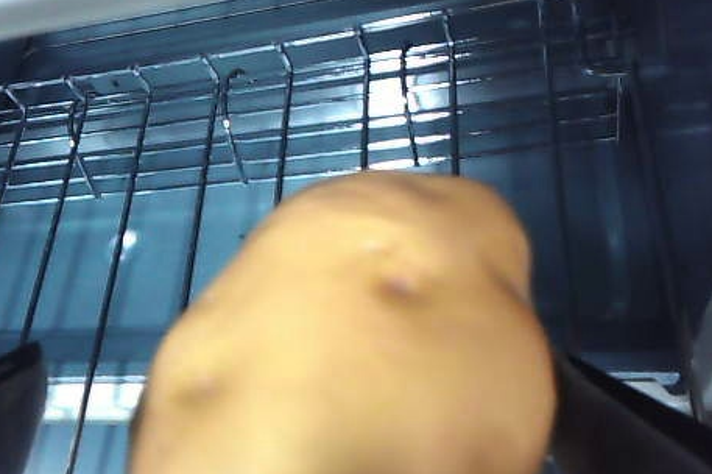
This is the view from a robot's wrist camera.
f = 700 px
Q1. The rack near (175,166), left of the hand or right of it? Tell me briefly.
A1. My answer: left.

Q2. Does the potato lie closer than 0.85 in to the tips of the claw? Write 1 for yes and 0 for no.
A2. 0

Q3. Distance the end effector must still advance to draw level with the rack? Tell me briefly.
A3. Roughly 6.5 in ahead of the tips.

